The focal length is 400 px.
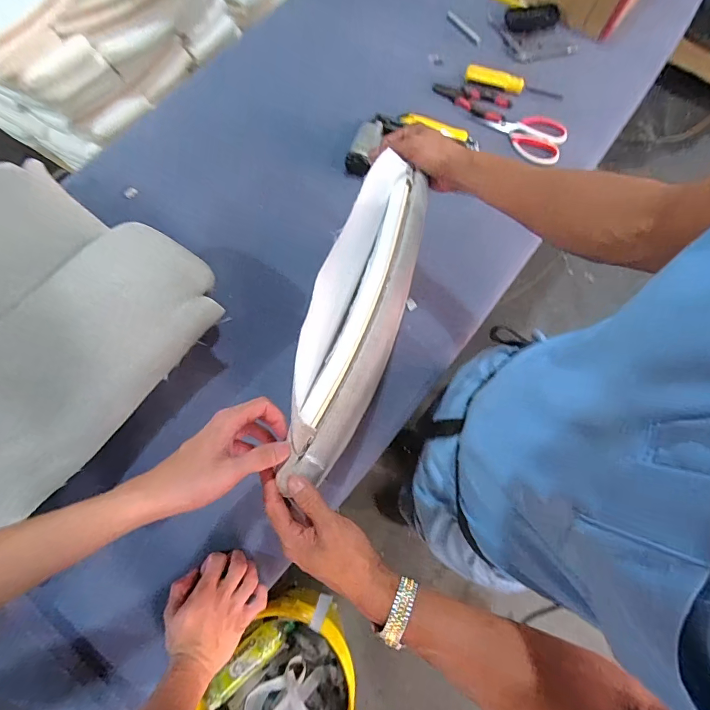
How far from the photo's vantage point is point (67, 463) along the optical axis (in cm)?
48.0

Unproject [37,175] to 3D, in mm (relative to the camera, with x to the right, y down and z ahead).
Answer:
(-528, -299, 667)

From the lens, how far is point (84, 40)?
3.412ft

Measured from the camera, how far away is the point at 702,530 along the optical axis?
186mm

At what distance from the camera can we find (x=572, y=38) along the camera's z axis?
32.58 inches

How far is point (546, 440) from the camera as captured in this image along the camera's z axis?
0.32 m

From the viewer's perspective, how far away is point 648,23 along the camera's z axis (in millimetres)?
826

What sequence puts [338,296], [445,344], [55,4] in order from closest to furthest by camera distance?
[338,296] → [445,344] → [55,4]

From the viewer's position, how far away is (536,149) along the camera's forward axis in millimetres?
754

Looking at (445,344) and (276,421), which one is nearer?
(276,421)

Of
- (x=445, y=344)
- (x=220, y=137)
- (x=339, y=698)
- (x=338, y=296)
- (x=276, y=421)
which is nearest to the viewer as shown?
(x=276, y=421)

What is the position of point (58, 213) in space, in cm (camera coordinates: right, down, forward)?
(-49.0, -23.4, 66.3)

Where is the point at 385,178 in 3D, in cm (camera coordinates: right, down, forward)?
(3.7, -21.4, 48.8)

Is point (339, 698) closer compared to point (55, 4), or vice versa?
point (339, 698)

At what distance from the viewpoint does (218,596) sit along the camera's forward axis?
0.51 meters

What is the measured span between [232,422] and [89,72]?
48.98 inches

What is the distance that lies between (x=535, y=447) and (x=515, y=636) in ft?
0.53

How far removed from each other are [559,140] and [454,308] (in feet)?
1.31

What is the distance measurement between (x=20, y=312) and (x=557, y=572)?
2.249ft

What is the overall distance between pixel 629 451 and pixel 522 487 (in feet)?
0.33

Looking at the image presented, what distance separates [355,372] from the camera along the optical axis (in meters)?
0.42

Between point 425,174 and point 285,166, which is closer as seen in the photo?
point 425,174

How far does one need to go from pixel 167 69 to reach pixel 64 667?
152.6 centimetres
